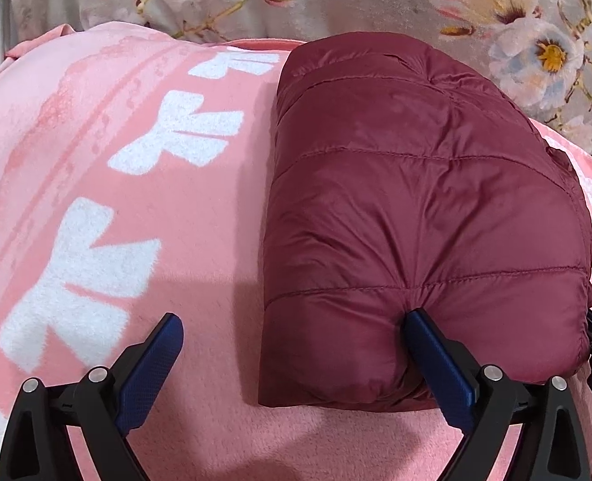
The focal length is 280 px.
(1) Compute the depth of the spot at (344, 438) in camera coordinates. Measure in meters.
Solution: The camera is 0.094 m from the spot at (344, 438).
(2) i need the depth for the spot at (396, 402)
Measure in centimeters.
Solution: Roughly 9.0 cm from the viewpoint.
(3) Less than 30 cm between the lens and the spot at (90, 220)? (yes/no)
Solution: Yes.
